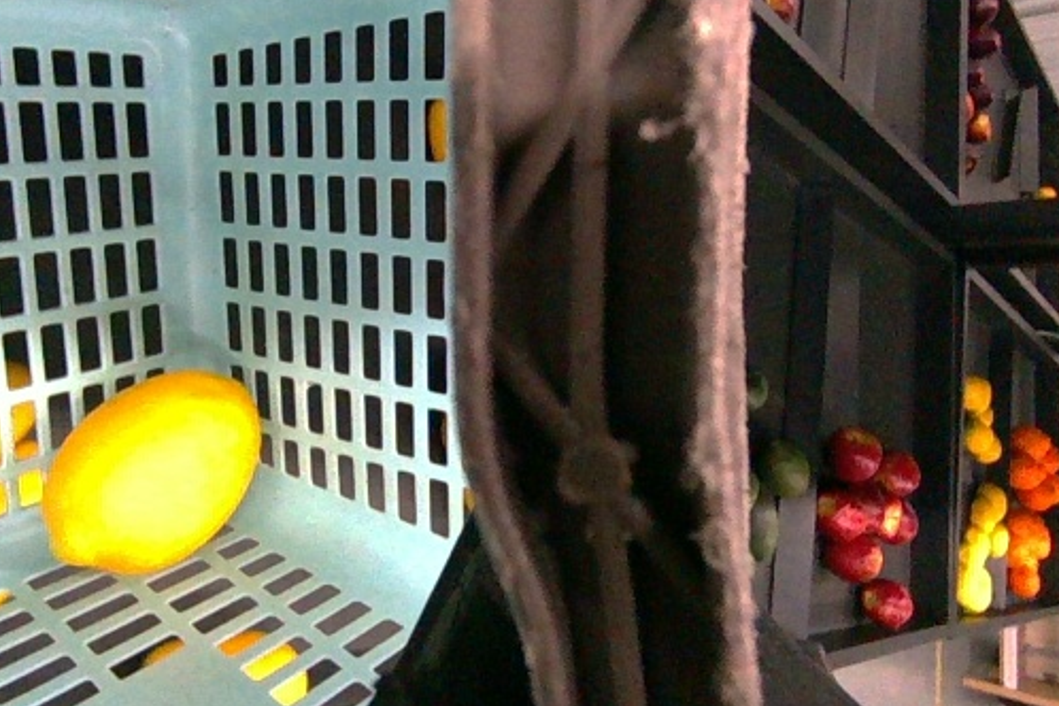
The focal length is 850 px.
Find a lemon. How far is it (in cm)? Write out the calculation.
Pixel: (152, 471)
Edge pixels: (91, 412), (214, 535)
Span in the image = sqrt((214 - 91)^2 + (535 - 412)^2) = 174 px
True span ≈ 6.3 cm
Distance = focal length * true span / span in the image = 850 * 6.3 / 174 = 30.8 cm
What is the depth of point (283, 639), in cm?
27.2
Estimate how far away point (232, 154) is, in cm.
32.4
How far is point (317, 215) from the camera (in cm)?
30.2
